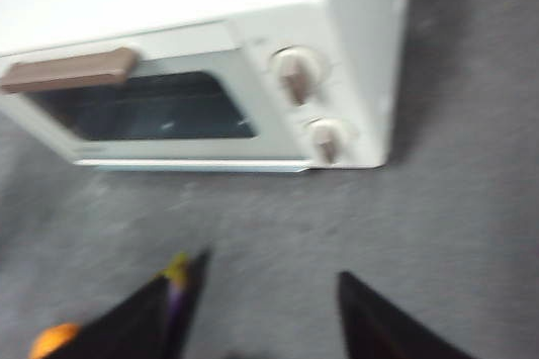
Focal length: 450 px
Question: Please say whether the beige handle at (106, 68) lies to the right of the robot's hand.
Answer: No.

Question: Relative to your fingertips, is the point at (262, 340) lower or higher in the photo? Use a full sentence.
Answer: In the photo, the point at (262, 340) appears lower than the fingertips.

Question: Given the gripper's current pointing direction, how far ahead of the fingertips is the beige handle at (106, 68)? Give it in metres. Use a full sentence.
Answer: The axial distance from the jaws to the beige handle at (106, 68) is 0.22 metres.

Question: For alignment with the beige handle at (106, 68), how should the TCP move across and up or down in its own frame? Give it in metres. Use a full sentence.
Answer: In gripper coordinates, pointing the fingers straight at the beige handle at (106, 68) calls for a shift of 0.10 metres left and 0.03 metres up.

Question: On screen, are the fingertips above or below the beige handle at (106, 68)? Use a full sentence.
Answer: In the photo, the fingertips are below the beige handle at (106, 68).

